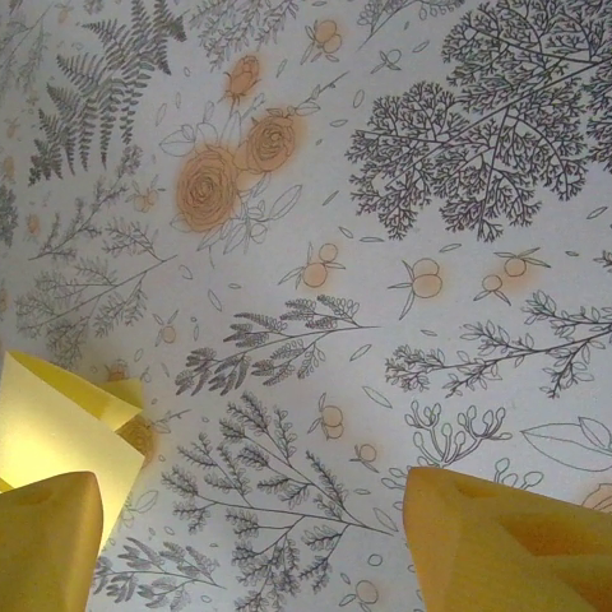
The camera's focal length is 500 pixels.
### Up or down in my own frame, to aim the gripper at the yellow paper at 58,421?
down

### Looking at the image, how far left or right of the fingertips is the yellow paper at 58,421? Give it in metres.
0.103 metres to the left

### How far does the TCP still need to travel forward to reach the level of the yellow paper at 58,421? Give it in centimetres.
about 14.8 centimetres

